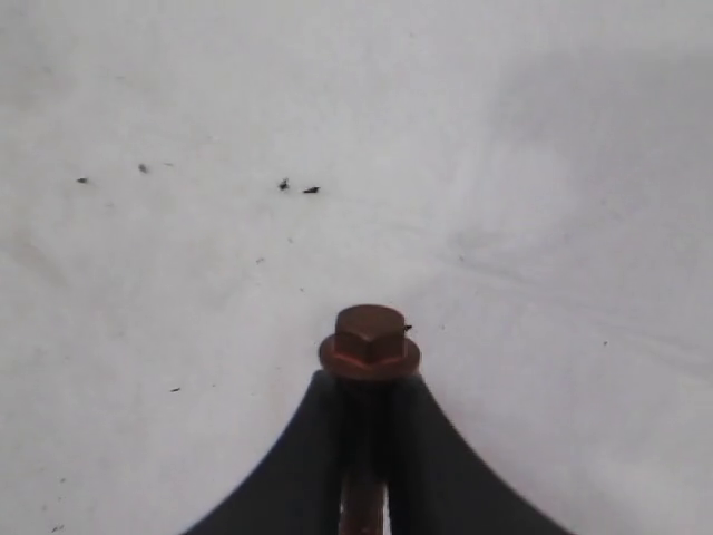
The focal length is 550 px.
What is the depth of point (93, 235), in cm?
18.6
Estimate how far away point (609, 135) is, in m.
0.186
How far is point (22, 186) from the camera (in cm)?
18.4
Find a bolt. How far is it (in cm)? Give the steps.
Position in the image: (370, 348)
Opposite edges: (369, 304), (369, 380)
Span in the image = 380 − 304 = 76 px
True span ≈ 1.4 cm
Depth = focal length × true span / span in the image = 550 × 1.4 / 76 = 10.1 cm
